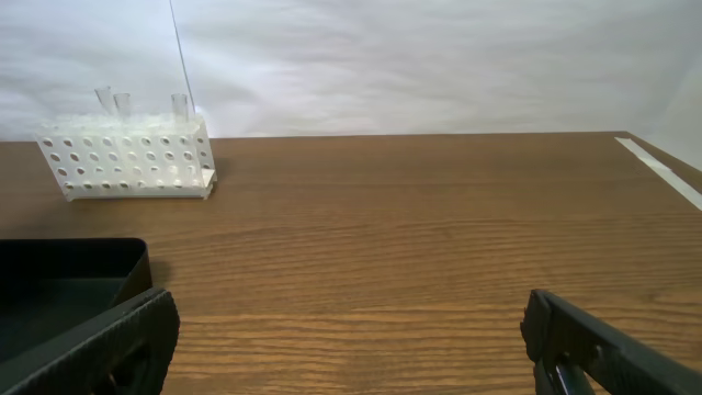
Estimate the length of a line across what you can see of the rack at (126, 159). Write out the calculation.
Actual span ≈ 19.1 cm
Edge pixels: (39, 145), (208, 142)
Span in pixels = √((208 − 39)² + (145 − 142)²) = 169 px
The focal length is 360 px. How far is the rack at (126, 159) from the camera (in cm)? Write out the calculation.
Distance = focal length × actual span ÷ span in pixels = 360 × 19.1 ÷ 169 = 40.7 cm
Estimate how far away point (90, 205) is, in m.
0.445
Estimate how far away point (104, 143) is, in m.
0.419
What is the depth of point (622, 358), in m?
0.065
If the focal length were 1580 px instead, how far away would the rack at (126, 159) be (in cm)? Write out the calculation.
Distance = focal length × actual span ÷ span in pixels = 1580 × 19.1 ÷ 169 = 178.6 cm
